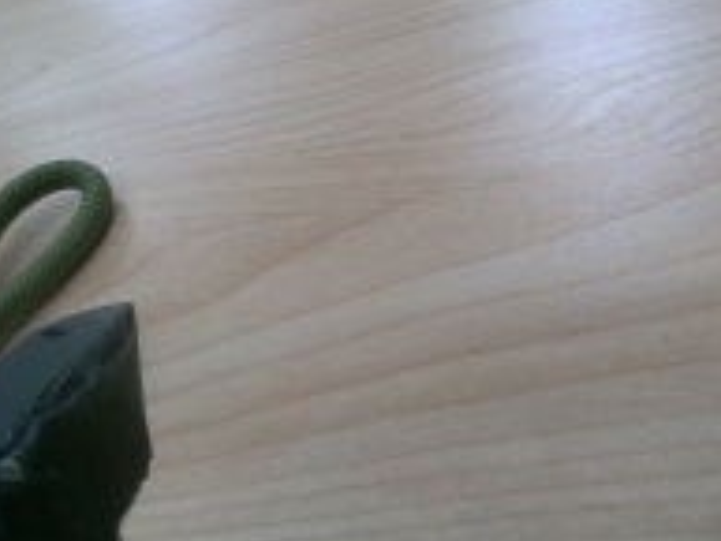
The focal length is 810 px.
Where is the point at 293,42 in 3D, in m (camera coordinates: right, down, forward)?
(-0.019, -0.065, 0.235)

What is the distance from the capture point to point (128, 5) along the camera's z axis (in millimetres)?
283

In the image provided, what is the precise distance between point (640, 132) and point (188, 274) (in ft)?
0.332

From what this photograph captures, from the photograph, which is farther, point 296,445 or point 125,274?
point 125,274

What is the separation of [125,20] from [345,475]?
200mm

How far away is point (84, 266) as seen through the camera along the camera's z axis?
0.193m

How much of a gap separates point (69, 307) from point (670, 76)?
14.4 centimetres

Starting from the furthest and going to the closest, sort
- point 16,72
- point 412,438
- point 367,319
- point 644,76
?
point 16,72 → point 644,76 → point 367,319 → point 412,438

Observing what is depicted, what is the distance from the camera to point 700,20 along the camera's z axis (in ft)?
0.624

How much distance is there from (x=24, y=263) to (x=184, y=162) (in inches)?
1.83

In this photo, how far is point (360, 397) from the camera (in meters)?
0.144

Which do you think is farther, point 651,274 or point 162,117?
point 162,117

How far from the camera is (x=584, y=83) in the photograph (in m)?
0.185

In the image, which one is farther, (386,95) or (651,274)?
(386,95)

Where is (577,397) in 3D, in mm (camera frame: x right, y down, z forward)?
(36, 21, 131)

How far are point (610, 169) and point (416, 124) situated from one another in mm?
49

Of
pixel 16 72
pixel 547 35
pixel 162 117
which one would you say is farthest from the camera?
pixel 16 72

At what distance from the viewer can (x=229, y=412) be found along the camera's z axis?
15.0cm

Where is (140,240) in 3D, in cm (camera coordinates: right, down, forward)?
(-5.2, -0.7, 19.3)

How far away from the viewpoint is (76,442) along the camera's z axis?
0.079 m

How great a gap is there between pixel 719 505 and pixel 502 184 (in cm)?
8.0

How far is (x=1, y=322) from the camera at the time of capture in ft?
0.586

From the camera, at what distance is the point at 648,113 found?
0.172 m
